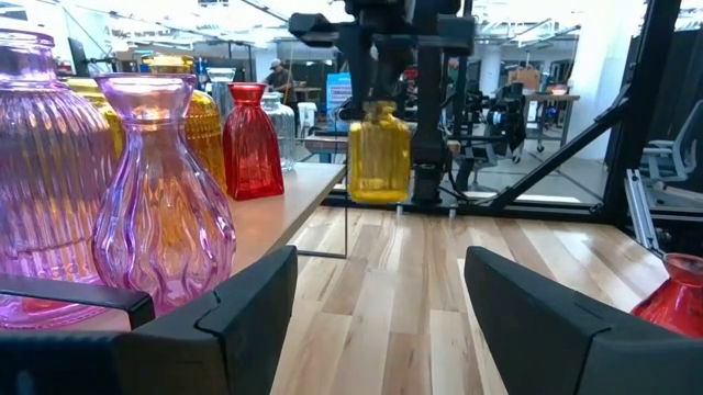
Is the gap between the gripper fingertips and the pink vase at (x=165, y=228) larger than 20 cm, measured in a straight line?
no

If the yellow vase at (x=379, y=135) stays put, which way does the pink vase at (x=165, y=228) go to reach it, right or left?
right

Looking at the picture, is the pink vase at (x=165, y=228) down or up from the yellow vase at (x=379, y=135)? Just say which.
down

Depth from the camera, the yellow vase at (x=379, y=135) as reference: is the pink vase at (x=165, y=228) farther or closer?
closer

